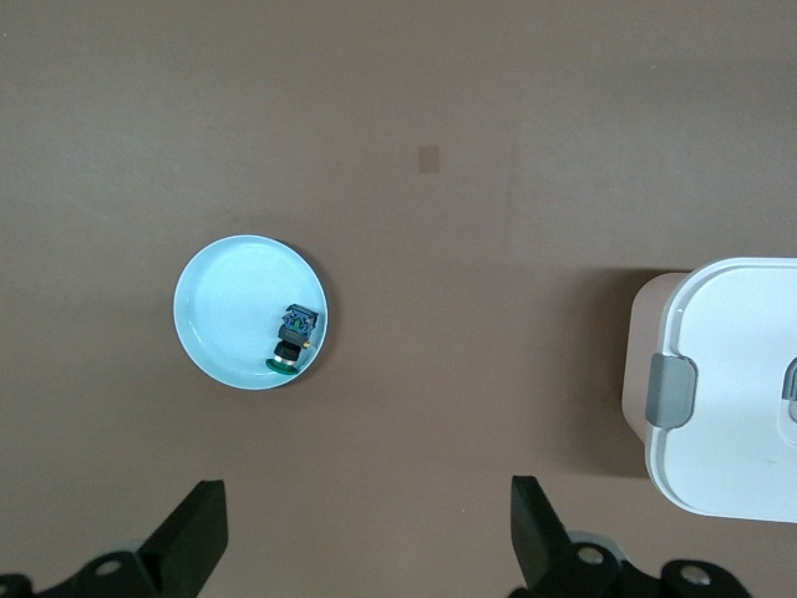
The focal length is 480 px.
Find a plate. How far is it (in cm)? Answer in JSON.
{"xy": [237, 289], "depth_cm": 58.3}
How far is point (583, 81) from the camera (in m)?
0.53
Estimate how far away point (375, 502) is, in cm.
61.5
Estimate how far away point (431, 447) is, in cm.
60.1
